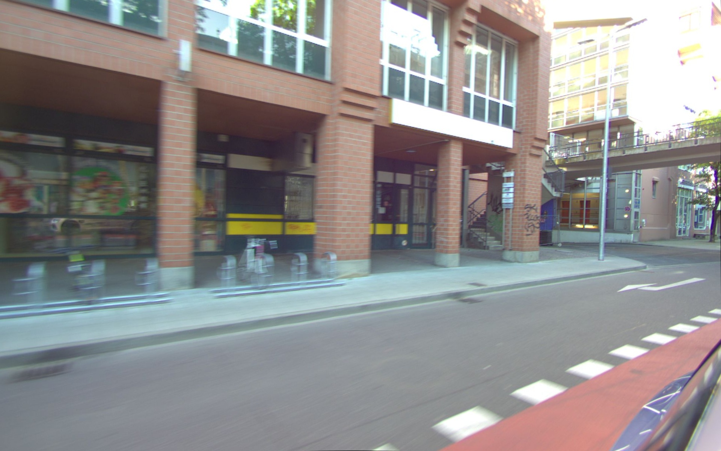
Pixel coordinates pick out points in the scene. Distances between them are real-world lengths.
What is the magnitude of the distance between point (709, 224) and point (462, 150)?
40.7m

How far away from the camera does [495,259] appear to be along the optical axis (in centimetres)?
1307

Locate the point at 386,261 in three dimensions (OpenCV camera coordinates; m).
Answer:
(0.93, 1.17, 11.13)

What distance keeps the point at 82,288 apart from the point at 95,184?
192 inches

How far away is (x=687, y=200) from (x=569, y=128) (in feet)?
44.9

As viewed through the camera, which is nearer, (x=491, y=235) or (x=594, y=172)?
(x=491, y=235)

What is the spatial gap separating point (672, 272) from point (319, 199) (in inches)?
448

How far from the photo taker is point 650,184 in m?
29.1

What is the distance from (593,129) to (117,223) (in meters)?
33.7

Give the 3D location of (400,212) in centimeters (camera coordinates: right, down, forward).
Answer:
(221, -41, 1844)

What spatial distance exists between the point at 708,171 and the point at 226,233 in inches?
1567

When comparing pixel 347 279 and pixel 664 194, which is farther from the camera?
pixel 664 194

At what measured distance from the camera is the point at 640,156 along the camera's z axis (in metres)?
21.2

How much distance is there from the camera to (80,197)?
30.4 ft

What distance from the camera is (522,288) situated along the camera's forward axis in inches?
339

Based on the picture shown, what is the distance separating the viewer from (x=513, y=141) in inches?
483

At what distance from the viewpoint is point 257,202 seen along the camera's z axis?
11.8m

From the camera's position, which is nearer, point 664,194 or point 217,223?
point 217,223

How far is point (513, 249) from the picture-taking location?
1291cm

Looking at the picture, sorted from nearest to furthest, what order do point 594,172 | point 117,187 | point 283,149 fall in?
point 117,187, point 283,149, point 594,172

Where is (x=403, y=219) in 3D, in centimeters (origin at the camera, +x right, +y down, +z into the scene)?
(197, -6, 1523)

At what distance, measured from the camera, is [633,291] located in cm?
845

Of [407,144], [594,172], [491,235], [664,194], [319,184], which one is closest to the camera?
[319,184]
